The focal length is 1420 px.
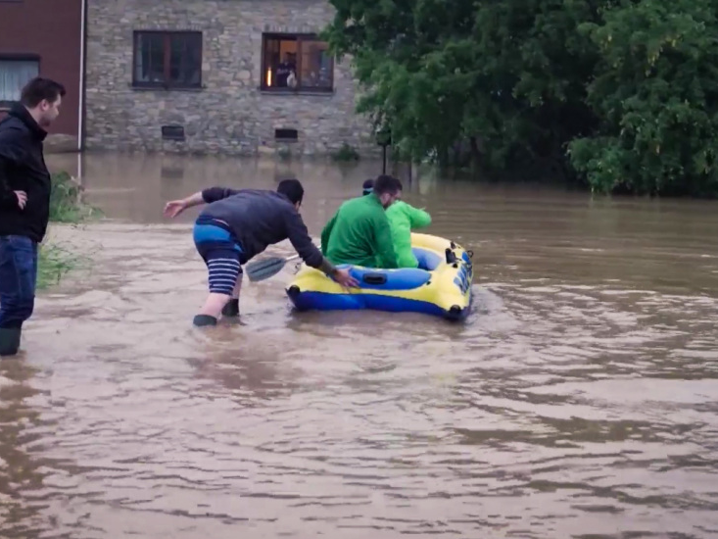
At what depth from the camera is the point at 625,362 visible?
9584 mm

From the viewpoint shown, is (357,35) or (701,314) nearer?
(701,314)

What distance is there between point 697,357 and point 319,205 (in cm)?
1304

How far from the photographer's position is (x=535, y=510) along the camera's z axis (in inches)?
245

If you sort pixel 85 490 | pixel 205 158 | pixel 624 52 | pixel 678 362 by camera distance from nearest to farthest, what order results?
1. pixel 85 490
2. pixel 678 362
3. pixel 624 52
4. pixel 205 158

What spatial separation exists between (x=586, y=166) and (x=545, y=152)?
311 centimetres

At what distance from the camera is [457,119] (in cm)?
2866

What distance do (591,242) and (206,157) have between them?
23.0m

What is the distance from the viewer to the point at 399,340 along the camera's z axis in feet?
33.9

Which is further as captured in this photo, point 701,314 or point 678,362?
point 701,314

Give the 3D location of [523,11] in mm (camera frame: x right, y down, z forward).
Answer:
(3167, -4967, 27385)

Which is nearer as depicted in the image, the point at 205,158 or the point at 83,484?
the point at 83,484

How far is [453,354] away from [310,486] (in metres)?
3.47

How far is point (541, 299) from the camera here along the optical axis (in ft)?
40.8

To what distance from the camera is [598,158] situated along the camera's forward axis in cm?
2604

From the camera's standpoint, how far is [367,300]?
11399 millimetres

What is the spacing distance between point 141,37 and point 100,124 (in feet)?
8.96

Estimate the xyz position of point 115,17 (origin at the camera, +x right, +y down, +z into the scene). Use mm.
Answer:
(-6848, -7082, 39916)

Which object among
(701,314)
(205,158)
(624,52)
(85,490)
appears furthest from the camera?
(205,158)

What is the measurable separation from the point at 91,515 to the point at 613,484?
94.4 inches

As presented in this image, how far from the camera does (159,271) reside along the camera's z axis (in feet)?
44.9

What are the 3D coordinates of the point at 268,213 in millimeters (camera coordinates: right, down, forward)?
(-685, -428, 10803)

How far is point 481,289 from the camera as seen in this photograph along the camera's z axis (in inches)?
510
